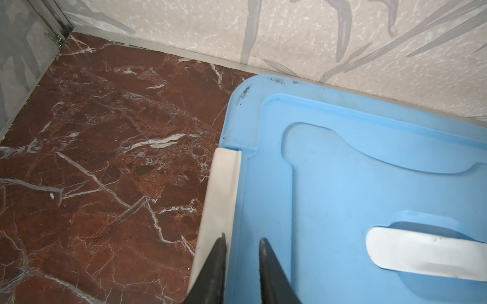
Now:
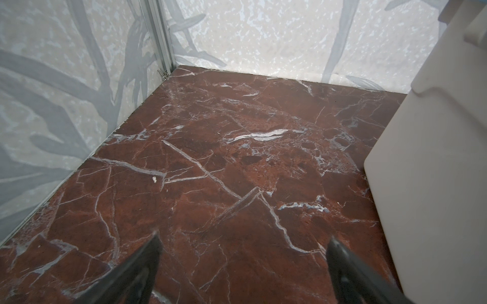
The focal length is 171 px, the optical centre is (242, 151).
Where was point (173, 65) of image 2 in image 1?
[64, 26]
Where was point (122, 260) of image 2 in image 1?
[31, 264]
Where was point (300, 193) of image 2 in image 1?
[179, 199]
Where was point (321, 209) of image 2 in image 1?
[191, 210]
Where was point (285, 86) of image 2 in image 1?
[196, 74]
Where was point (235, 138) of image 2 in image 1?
[132, 147]
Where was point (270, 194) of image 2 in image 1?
[155, 201]
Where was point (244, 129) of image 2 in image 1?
[142, 134]
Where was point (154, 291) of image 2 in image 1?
[59, 280]
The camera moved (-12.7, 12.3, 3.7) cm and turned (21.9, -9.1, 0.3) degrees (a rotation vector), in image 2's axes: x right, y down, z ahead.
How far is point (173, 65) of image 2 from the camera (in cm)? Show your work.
Match in image 1: (64, 26)
Lens distortion: small, but non-square pixels can throw off triangulation
Estimated depth ≈ 43.3 cm
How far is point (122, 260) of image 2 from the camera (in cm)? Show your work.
Match in image 1: (31, 264)
Lens distortion: small, but non-square pixels can throw off triangulation
Estimated depth ≈ 15.1 cm
